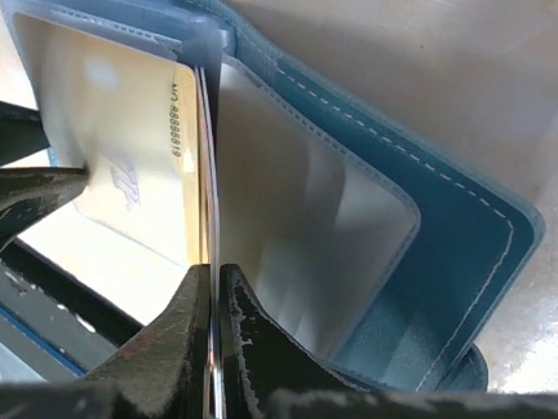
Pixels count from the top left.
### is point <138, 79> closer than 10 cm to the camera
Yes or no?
No.

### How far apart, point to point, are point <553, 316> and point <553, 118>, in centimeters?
Around 5 cm.

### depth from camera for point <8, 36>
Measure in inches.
Around 7 in.

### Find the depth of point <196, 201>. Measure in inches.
Around 6 in.

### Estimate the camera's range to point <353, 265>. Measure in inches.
Around 5 in.

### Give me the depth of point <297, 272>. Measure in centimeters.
Around 15 cm.

